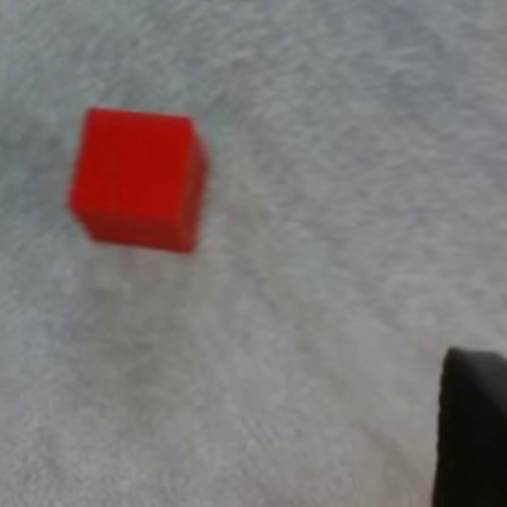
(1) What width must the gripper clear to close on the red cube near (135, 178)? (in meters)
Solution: around 0.049 metres
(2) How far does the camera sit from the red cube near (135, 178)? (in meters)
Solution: around 0.362 metres
